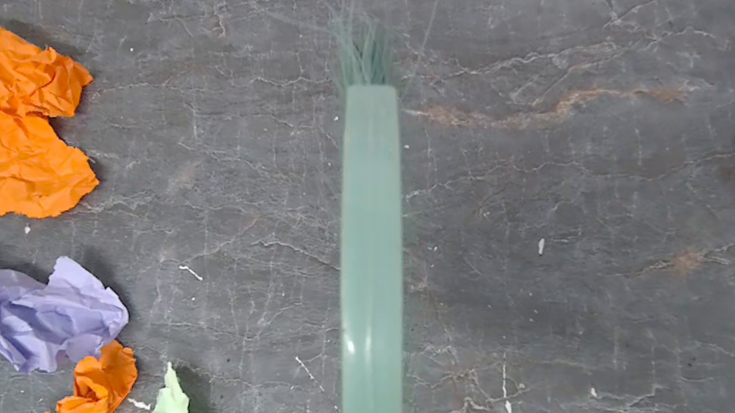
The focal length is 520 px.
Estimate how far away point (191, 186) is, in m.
0.312
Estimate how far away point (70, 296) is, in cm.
28.5
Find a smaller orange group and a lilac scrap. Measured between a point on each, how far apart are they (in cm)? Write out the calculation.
Smaller orange group: at (24, 173), depth ~ 30.9 cm
Lilac scrap: at (40, 321), depth ~ 28.6 cm
Gap across the image ~ 8.4 cm
Depth gap = 30.9 - 28.6 = 2.3 cm
Distance = sqrt(gap across the image**2 + depth gap**2) = sqrt(8.4**2 + 2.3**2) = 8.7 cm
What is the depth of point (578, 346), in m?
0.294
